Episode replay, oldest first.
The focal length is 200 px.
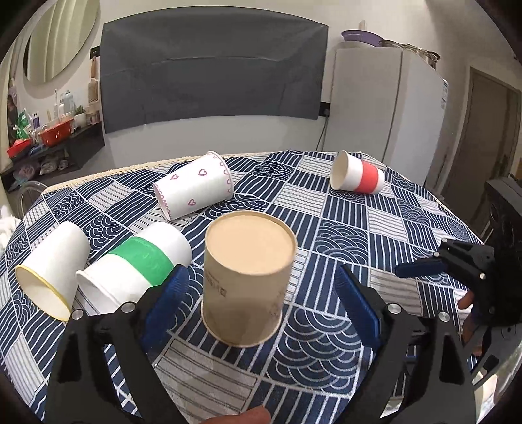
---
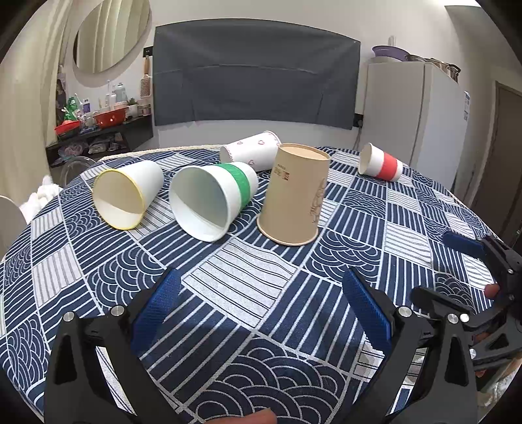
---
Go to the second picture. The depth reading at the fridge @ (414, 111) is 61.8 centimeters.
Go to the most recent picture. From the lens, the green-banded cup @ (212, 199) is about 21.9 centimeters away.
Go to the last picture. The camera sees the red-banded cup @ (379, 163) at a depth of 35.2 centimeters.
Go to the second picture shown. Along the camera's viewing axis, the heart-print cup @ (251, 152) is 30.6 centimeters out.
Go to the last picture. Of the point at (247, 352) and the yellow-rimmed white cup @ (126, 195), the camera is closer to the point at (247, 352).
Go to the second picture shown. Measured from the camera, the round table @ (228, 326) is 12.1 centimeters away.
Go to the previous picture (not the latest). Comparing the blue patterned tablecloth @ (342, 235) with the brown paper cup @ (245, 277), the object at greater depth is the blue patterned tablecloth.
